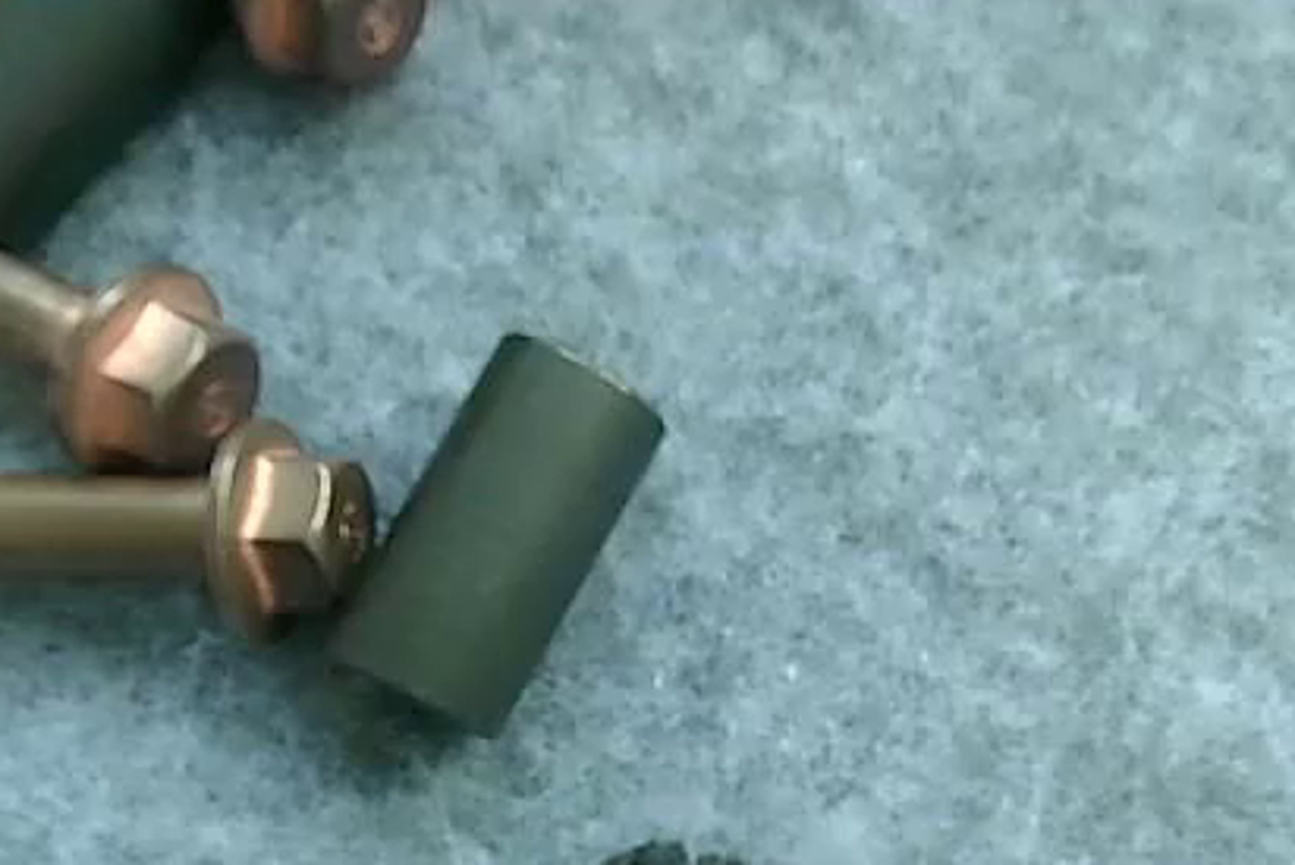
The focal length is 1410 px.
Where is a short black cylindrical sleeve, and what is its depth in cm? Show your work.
Position in the image: (495, 539)
Endpoints: (407, 696), (589, 369)
Span in the image = sqrt((589 - 407)^2 + (696 - 369)^2) = 374 px
Real span: about 3.3 cm
Depth = focal length * real span / span in the image = 1410 * 3.3 / 374 = 12.4 cm
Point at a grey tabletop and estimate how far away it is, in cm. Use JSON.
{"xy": [1255, 331], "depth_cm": 14.4}
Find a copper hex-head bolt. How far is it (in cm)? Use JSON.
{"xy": [42, 520], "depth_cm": 12.8}
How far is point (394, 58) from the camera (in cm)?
14.2
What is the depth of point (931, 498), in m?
0.141
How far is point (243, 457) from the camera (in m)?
0.126
